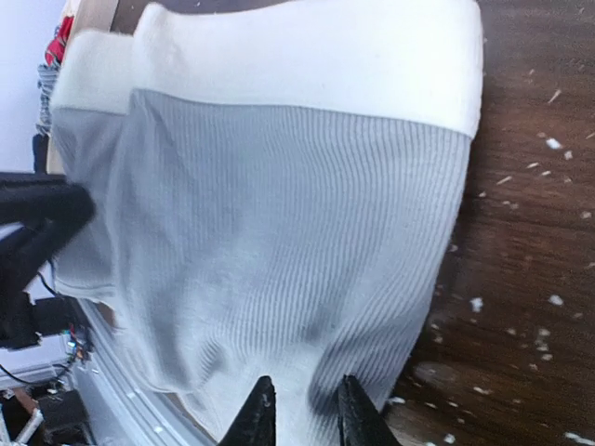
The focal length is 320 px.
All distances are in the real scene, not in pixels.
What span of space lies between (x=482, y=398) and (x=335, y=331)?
0.05m

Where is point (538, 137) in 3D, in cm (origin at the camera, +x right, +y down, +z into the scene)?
(6.5, -2.3, 6.7)

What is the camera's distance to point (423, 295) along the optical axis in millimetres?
85

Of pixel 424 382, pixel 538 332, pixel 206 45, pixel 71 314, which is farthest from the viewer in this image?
pixel 71 314

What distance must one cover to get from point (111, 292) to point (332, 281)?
10.2 centimetres

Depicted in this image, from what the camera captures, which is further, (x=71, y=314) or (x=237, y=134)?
(x=71, y=314)

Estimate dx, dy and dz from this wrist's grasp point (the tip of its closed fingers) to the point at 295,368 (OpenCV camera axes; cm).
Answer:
(-0.4, -0.2, 1.3)

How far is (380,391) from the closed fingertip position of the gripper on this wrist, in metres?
0.03

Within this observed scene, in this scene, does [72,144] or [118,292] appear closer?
[72,144]

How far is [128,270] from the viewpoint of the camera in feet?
0.39

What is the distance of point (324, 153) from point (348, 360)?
0.07 metres

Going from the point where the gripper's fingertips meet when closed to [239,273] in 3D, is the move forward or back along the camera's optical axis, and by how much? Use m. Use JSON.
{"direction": "forward", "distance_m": 0.023}

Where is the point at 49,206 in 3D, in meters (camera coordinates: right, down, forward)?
(-0.085, -0.005, 0.083)

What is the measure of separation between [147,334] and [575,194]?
0.17 meters

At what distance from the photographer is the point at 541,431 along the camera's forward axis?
63 millimetres

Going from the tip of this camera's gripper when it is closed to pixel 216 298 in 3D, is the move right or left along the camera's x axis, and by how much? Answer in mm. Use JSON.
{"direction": "left", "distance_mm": 36}

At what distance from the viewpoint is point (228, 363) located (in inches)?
4.85

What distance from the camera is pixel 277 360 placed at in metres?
0.11

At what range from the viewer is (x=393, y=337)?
89 mm

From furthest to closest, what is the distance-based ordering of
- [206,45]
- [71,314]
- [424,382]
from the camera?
[71,314]
[206,45]
[424,382]

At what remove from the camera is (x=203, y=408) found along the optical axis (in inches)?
5.87

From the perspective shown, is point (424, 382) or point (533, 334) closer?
point (533, 334)

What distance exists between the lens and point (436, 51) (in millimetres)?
74

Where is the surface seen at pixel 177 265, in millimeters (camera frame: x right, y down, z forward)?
(-51, 18, 123)

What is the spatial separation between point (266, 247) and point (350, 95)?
2.30 inches

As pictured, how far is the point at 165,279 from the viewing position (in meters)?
0.12
